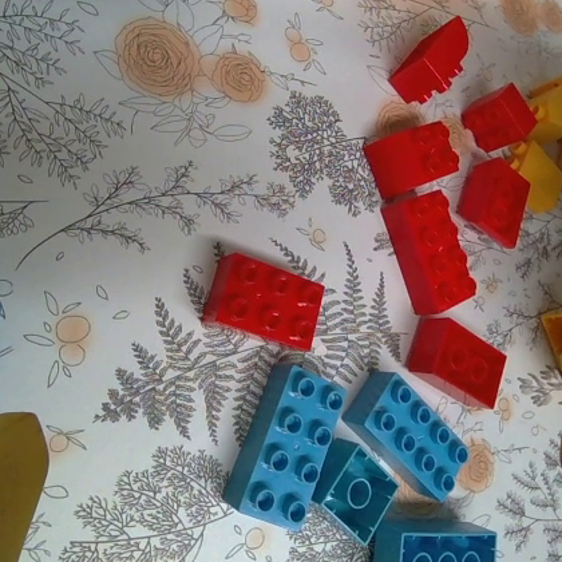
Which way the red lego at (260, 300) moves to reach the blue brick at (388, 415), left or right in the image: right.
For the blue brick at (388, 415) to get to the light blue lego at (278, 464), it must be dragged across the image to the left.
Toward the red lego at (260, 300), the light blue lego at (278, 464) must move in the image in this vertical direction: up.
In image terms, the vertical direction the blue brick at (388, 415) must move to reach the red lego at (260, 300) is up.
